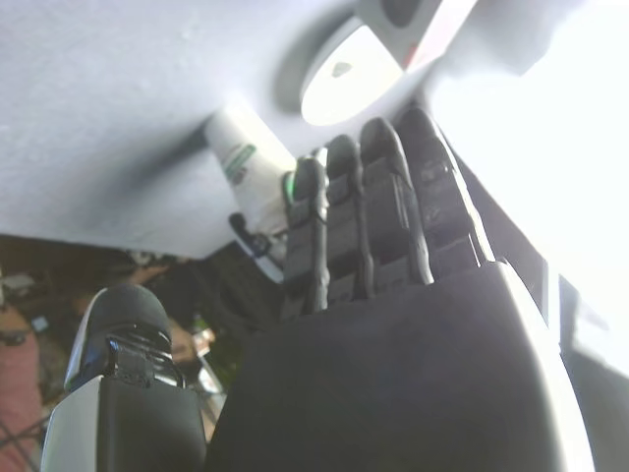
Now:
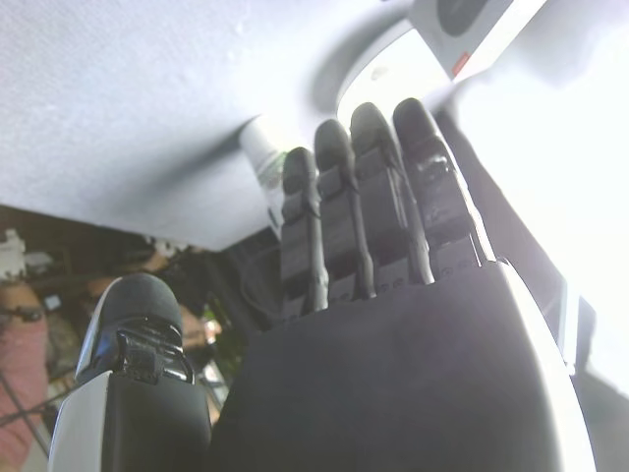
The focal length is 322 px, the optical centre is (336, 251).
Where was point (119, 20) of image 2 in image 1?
[60, 35]
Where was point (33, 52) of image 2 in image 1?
out of view
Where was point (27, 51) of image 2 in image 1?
out of view
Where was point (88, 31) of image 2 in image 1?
[30, 49]
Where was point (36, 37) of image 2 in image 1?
out of view
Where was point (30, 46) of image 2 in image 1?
out of view
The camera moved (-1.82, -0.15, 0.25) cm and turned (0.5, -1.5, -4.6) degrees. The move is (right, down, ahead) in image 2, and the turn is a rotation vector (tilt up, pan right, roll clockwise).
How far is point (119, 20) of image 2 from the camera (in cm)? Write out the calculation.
Same point in image 1: (60, 35)
Lens distortion: too large to triangulate
Depth ≈ 18.0 cm
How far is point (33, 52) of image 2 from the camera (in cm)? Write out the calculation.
Same point in image 1: out of view, so can't triangulate
Depth ≈ 16.9 cm
